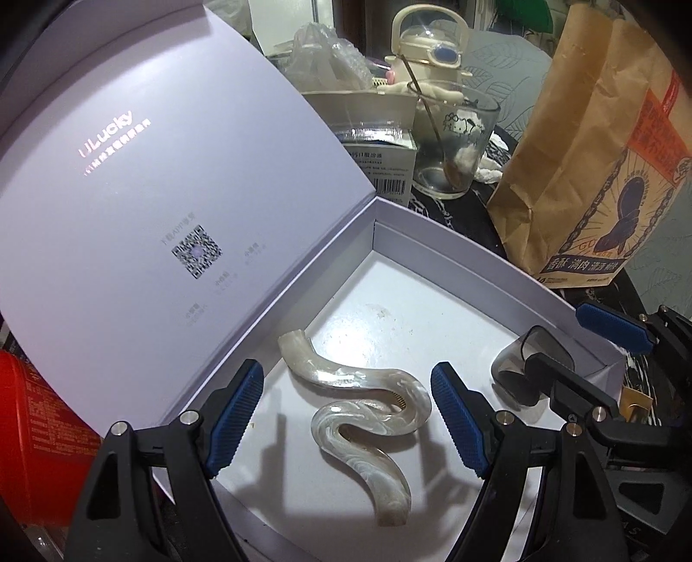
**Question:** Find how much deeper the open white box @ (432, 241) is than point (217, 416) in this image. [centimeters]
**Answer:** 9.6

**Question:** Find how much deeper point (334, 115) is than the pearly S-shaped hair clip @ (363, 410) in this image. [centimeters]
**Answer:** 5.9

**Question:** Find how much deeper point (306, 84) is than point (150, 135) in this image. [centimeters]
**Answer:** 10.6

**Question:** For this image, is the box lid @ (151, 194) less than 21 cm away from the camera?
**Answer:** yes

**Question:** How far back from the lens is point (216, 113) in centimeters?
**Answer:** 10.7

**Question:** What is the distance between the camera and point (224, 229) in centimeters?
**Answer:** 11.6

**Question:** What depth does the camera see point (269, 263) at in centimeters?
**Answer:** 13.0

